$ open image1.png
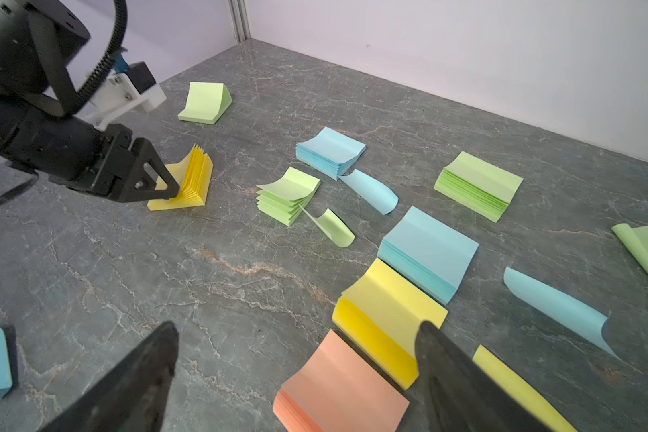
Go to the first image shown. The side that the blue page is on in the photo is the right.
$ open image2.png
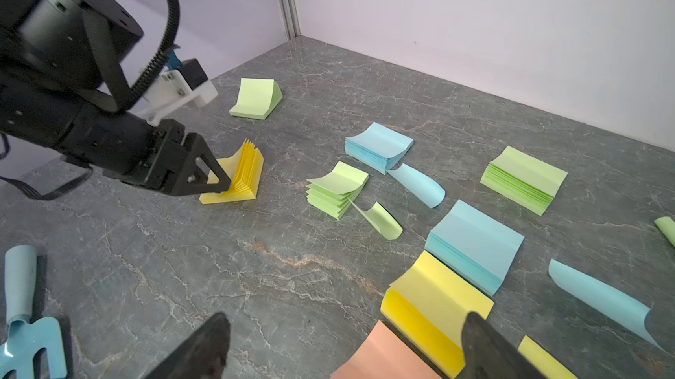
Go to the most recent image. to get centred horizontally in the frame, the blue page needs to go left.
